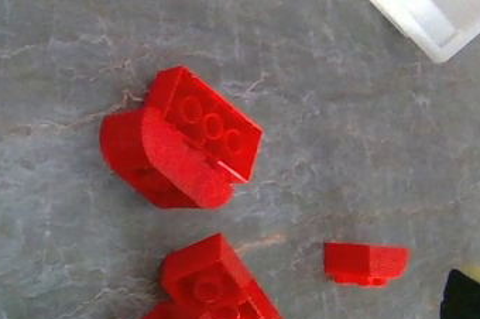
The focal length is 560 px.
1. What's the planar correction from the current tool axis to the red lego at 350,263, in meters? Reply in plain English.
In the gripper frame, pointing the fingers straight at the red lego at 350,263 calls for a shift of 0.113m right and 0.170m down.
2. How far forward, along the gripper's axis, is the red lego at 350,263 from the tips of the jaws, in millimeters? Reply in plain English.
Ignoring sideways offset, the red lego at 350,263 is ahead of the fingertips along the approach axis by 191mm.
